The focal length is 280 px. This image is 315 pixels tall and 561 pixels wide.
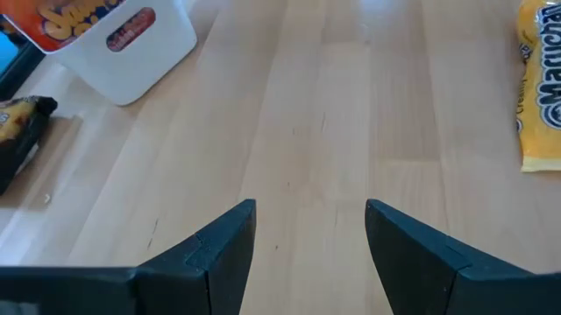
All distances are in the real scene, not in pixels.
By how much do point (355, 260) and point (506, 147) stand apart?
0.126 meters

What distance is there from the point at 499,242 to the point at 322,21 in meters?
0.255

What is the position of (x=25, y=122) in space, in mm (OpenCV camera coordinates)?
(-277, -41, 303)

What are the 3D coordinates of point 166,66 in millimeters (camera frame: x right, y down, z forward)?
(-130, -106, 316)

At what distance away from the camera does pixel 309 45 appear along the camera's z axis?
0.287 meters

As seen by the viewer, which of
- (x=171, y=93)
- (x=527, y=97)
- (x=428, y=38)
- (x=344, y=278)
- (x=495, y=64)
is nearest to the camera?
(x=344, y=278)

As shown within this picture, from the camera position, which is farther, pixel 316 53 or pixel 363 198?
pixel 316 53

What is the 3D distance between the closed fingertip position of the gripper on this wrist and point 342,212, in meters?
0.090

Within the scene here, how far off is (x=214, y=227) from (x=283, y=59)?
240 mm

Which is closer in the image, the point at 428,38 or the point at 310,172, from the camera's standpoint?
the point at 310,172

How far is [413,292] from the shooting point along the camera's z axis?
0.242ft

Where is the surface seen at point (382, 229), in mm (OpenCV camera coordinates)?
(32, 22, 90)

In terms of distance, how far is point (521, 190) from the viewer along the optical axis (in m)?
0.171

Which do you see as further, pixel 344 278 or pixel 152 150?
pixel 152 150

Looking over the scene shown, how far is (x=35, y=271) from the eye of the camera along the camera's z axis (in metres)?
0.035

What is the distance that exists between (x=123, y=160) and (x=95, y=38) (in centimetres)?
11.2

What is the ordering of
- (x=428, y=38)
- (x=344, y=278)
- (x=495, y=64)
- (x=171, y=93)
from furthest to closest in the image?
(x=171, y=93)
(x=428, y=38)
(x=495, y=64)
(x=344, y=278)

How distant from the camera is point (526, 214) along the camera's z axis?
6.46 inches

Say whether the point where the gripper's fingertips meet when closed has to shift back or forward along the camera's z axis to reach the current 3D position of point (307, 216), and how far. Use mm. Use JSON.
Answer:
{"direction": "forward", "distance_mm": 88}

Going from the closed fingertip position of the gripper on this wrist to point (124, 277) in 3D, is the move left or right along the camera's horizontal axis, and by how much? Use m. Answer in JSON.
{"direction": "left", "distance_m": 0.030}

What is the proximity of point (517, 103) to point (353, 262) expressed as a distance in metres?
0.163

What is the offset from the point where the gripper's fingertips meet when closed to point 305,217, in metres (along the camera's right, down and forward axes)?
(0.005, 0.021, 0.088)

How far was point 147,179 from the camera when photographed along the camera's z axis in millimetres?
250

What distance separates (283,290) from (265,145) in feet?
0.368

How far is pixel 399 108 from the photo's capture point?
0.222 m

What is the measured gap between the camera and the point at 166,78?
321 mm

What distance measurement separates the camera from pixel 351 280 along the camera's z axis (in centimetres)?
17.0
